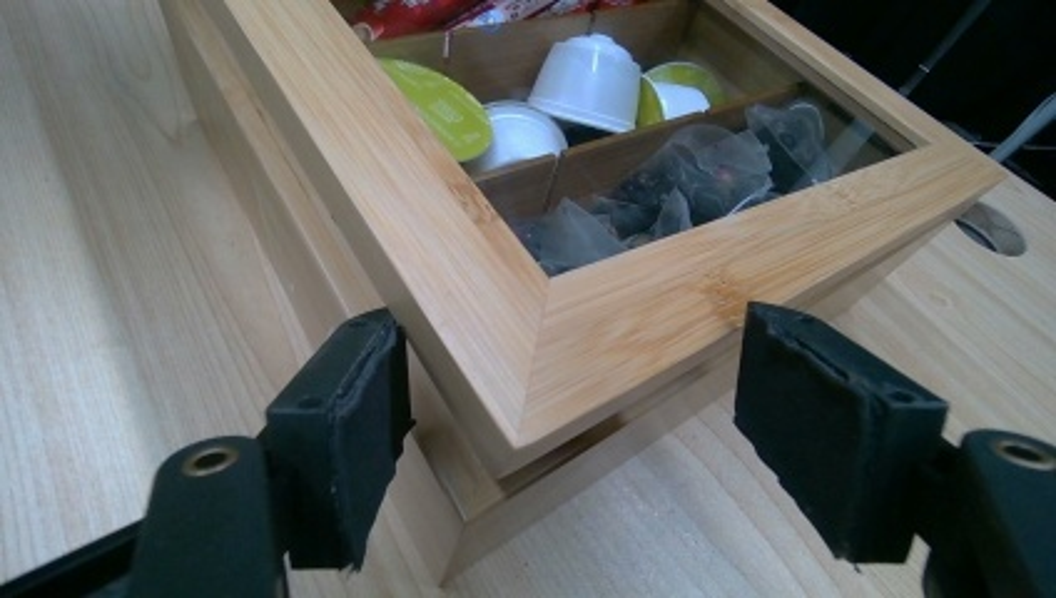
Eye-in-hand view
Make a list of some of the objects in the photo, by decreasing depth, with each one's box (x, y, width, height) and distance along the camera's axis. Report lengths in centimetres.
- clear plastic wrapped item: [745, 100, 89, 94]; 20.3 cm
- clear plastic wrapped item: [613, 125, 159, 102]; 18.8 cm
- clear plastic wrapped item: [513, 199, 112, 78]; 14.5 cm
- wooden box: [162, 0, 839, 576]; 9.6 cm

